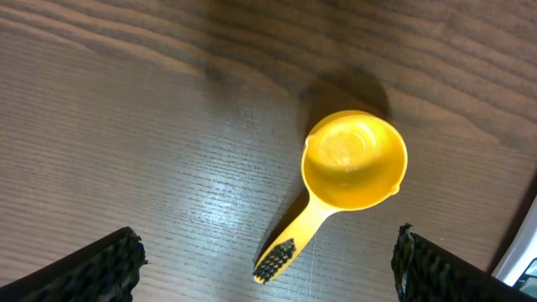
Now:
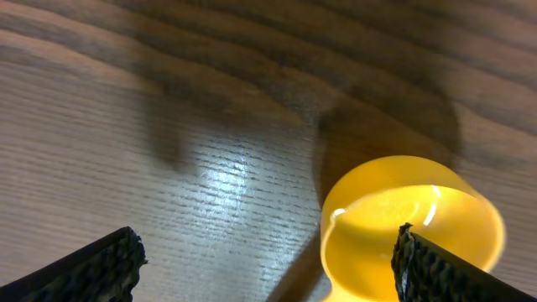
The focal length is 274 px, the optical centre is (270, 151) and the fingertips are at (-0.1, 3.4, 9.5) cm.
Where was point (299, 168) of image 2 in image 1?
[287, 125]
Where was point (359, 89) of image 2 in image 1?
[323, 74]
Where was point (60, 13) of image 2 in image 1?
[150, 29]
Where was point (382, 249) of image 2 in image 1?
[341, 181]
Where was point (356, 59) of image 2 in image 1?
[320, 56]
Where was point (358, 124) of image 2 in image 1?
[324, 96]
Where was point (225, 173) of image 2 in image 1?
[240, 129]
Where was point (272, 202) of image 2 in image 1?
[270, 149]
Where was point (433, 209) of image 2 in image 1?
[368, 146]
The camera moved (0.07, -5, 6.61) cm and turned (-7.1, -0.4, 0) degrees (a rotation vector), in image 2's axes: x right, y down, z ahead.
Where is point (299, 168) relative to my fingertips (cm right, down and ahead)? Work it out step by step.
Match in image 1: (287, 125)
Lens distortion: small
With the camera's turn undone = (287, 125) rotated by (7.1, 0.4, 0) degrees = (289, 90)
Disparity in y = 90 - 168 = -78 px
Pixels from centre = 90 - 151 = -61 px
Depth = (focal length * move down - pixels from centre * move ahead) / disparity = (274 * (-5) - (-61) * 6.61) / (-78) = (-1370 - (-403.21)) / (-78) = -966.79 / (-78) = 12.4 cm
Right of the camera = (x - centre x) * depth / focal length = (299 - 270) * 12.4 / 274 = 1.3 cm
Down from the camera = (y - centre y) * depth / focal length = (168 - 151) * 12.4 / 274 = 0.8 cm
From the fingertips = (right, down, depth) - fingertips = (1.3, 0.8, 12.4) - (-0.1, 3.4, 9.5) = (1.4, -2.6, 2.9) cm
Is that point where the fingertips would close? no
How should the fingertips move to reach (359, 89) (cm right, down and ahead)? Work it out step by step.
Match in image 1: (323, 74)
Lens distortion: small
With the camera's turn undone = (323, 74) rotated by (7.1, 0.4, 0) degrees = (327, 36)
Disparity in y = 36 - 89 = -53 px
Pixels from centre = 36 - 151 = -115 px
Depth = (focal length * move down - pixels from centre * move ahead) / disparity = (274 * (-5) - (-115) * 6.61) / (-53) = (-1370 - (-760.15)) / (-53) = -609.85 / (-53) = 11.5 cm
Right of the camera = (x - centre x) * depth / focal length = (359 - 270) * 11.5 / 274 = 3.7 cm
Down from the camera = (y - centre y) * depth / focal length = (89 - 151) * 11.5 / 274 = -2.6 cm
From the fingertips = (right, down, depth) - fingertips = (3.7, -2.6, 11.5) - (-0.1, 3.4, 9.5) = (3.8, -6.0, 2.0) cm
Is that point where the fingertips would close? no
